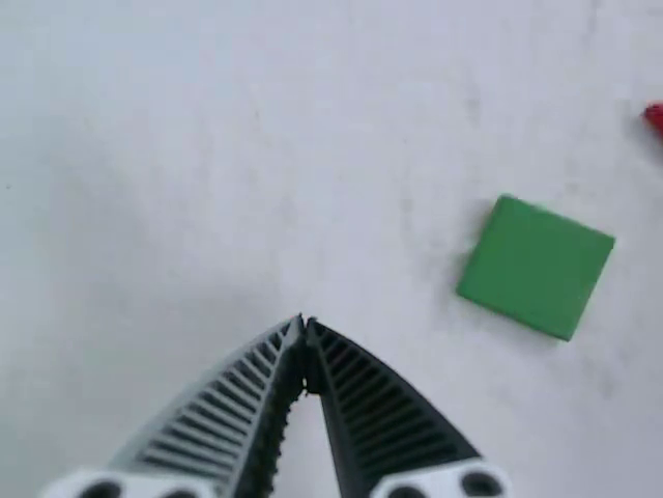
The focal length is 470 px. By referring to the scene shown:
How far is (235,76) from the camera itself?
0.576 feet

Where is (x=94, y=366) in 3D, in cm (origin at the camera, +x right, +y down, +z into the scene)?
(-8.5, 4.2, 16.9)

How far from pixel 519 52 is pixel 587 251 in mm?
72

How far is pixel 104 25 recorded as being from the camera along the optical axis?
7.40 inches

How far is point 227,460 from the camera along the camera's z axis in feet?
0.266

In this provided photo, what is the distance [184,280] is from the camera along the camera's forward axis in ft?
0.550

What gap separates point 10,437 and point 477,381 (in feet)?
0.550

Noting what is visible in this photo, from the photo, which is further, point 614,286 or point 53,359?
point 53,359

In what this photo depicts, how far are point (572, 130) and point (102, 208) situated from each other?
16.9cm

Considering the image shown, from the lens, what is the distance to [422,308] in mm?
153

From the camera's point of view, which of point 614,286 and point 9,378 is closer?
point 614,286

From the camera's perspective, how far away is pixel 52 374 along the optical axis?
0.172m

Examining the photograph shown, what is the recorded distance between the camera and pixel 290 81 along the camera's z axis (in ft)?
0.564

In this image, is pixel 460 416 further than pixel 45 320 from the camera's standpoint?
No

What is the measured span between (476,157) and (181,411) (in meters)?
0.120

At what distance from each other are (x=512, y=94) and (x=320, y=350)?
0.109 m

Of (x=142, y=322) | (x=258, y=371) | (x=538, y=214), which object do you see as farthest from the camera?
(x=142, y=322)

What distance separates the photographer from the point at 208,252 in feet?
0.550

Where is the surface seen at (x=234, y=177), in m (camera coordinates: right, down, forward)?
(-0.035, -0.026, 0.170)

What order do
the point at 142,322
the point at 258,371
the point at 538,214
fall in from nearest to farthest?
the point at 258,371 → the point at 538,214 → the point at 142,322

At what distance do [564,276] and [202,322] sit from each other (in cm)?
11.8

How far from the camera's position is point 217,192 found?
170mm

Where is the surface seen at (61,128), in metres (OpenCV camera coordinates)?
(-0.106, -0.048, 0.184)
